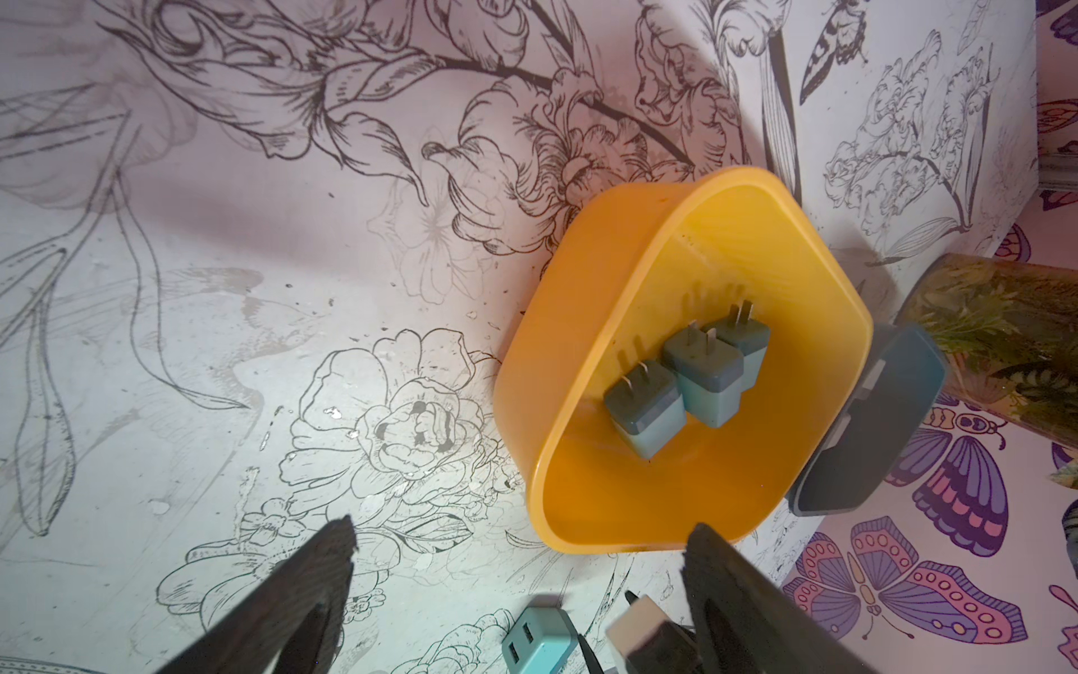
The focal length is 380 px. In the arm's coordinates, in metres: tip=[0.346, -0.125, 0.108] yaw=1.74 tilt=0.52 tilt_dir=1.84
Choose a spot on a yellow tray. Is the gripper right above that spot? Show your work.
Yellow tray: pixel (525, 379)
Where the gripper would land: (417, 369)
Offset right in the image ≈ 0.036 m
Offset up in the image ≈ 0.002 m
Image right, in the arm's axes = (cos(yaw), sin(yaw)) = (cos(1.74), sin(1.74)) = (-0.168, 0.986)
Image up, in the arm's axes = (-sin(yaw), cos(yaw)) = (-0.986, -0.168)
Move = offset right × image right + offset up × image up = 0.036 × (-0.168, 0.986) + 0.002 × (-0.986, -0.168) = (-0.008, 0.035) m
New position = tip + move = (0.346, -0.125) + (-0.008, 0.035) = (0.338, -0.090) m
Length of the move = √((-0.008)² + 0.035²) = 0.036 m
Lined up (within 0.02 m)? 0.036 ≥ 0.02, so no
